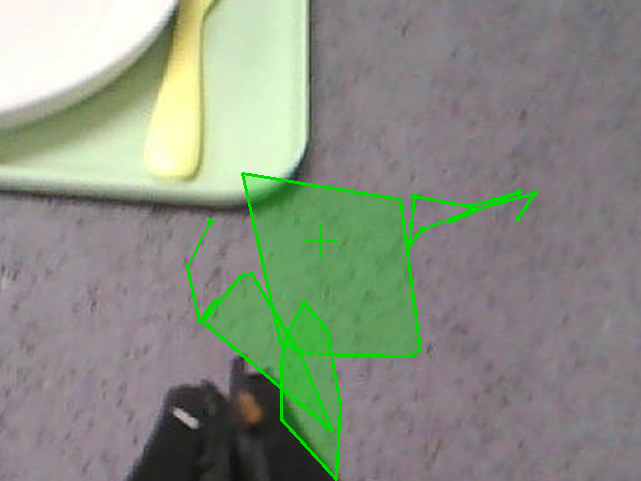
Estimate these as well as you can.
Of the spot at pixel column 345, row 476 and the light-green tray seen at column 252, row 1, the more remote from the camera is the light-green tray seen at column 252, row 1.
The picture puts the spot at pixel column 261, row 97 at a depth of 15.6 inches.
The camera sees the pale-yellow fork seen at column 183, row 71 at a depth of 15.5 inches.
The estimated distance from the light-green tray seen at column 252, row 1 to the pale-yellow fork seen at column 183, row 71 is 2.7 inches.
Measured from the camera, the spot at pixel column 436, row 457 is 12.0 inches away.
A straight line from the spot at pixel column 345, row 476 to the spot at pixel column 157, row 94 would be 7.2 inches long.
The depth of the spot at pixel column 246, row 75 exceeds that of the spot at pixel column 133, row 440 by 4.5 inches.
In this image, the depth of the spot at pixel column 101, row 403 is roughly 11.7 inches.
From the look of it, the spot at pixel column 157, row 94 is 15.4 inches from the camera.
